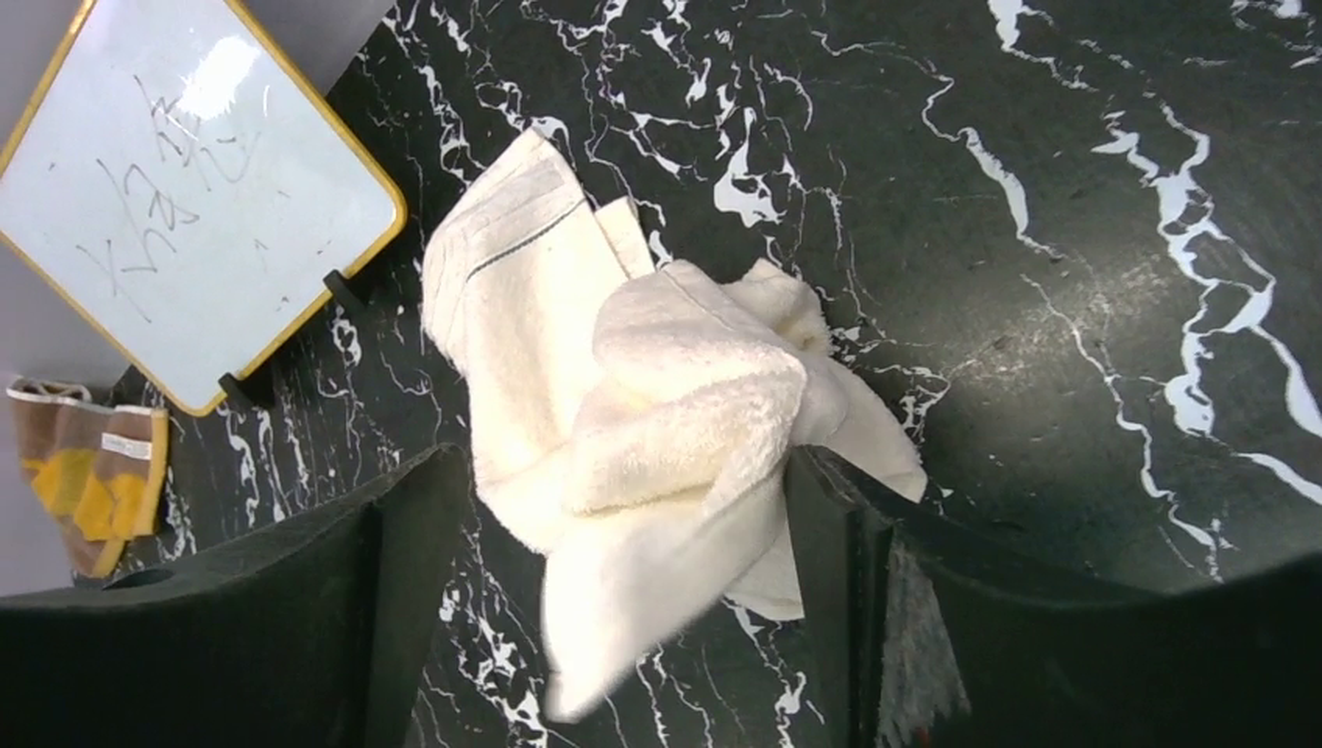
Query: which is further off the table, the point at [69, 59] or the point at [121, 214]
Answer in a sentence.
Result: It's the point at [69, 59].
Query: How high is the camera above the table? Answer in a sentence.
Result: It's 287 millimeters up.
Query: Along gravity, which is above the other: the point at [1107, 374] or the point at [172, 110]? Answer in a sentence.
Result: The point at [172, 110] is higher.
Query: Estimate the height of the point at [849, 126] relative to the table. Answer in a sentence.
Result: Its height is 0 millimeters.
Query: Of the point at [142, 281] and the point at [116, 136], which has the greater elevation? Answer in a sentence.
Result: It's the point at [116, 136].
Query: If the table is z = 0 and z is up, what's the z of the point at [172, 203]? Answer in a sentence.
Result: It's 87 millimeters up.
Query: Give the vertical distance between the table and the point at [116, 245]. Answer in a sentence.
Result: It's 95 millimeters up.
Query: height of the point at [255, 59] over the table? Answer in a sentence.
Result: Its height is 91 millimeters.
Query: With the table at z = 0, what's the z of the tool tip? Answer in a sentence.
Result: The drop is 164 millimeters.
